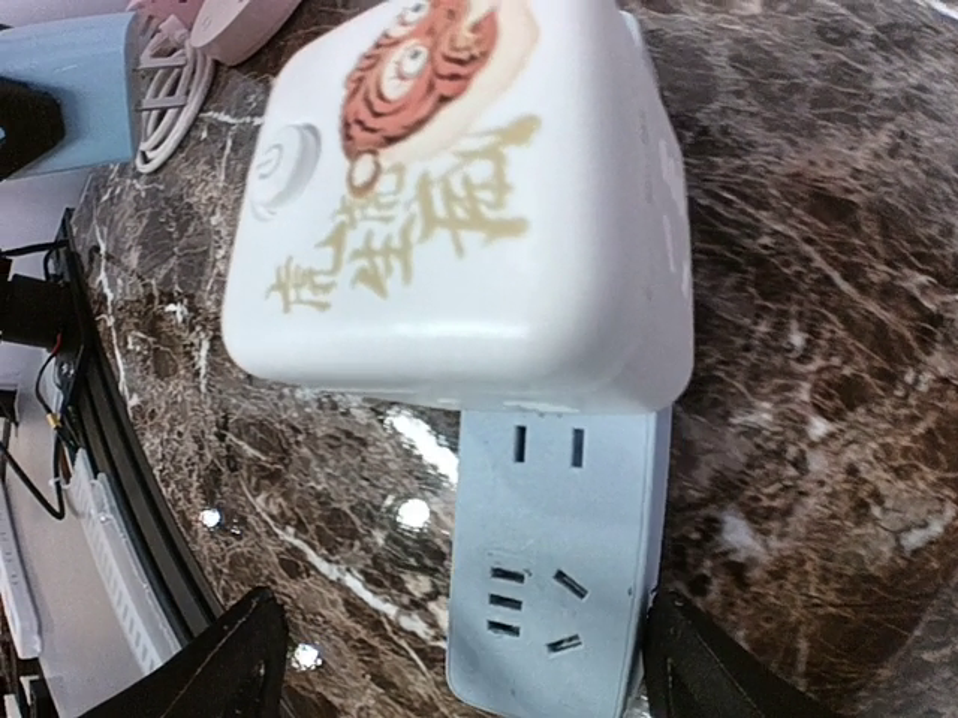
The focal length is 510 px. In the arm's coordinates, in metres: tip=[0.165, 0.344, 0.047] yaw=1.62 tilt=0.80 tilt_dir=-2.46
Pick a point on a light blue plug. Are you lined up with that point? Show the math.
Light blue plug: at (78, 59)
Going straight down, the gripper lands at: (488, 609)
Offset right in the picture ~ -0.065 m
Offset up in the picture ~ 0.122 m
Picture right, in the arm's axes = (cos(yaw), sin(yaw)) = (cos(1.62), sin(1.62)) = (-0.049, 0.999)
Picture up, in the arm's axes = (-sin(yaw), cos(yaw)) = (-0.999, -0.049)
Move = offset right * picture right + offset up * picture up = -0.065 * (-0.049, 0.999) + 0.122 * (-0.999, -0.049) = (-0.119, -0.071) m
Goal = tip + move = (0.165, 0.344) + (-0.119, -0.071) = (0.046, 0.273) m
Length of the move = sqrt((-0.119)**2 + (-0.071)**2) = 0.139 m
Lined up (within 0.02 m)? 0.139 >= 0.02, so no
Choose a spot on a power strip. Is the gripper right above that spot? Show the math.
Power strip: at (560, 504)
Going straight down, the gripper lands at: (488, 609)
Offset right in the picture ~ 0.016 m
Offset up in the picture ~ 0.024 m
Picture right, in the arm's axes = (cos(yaw), sin(yaw)) = (cos(1.62), sin(1.62)) = (-0.049, 0.999)
Picture up, in the arm's axes = (-sin(yaw), cos(yaw)) = (-0.999, -0.049)
Move = offset right * picture right + offset up * picture up = 0.016 * (-0.049, 0.999) + 0.024 * (-0.999, -0.049) = (-0.025, 0.015) m
Goal = tip + move = (0.165, 0.344) + (-0.025, 0.015) = (0.140, 0.359) m
Length of the move = sqrt((-0.025)**2 + 0.015**2) = 0.029 m
Lined up (within 0.02 m)? 0.029 >= 0.02, so no
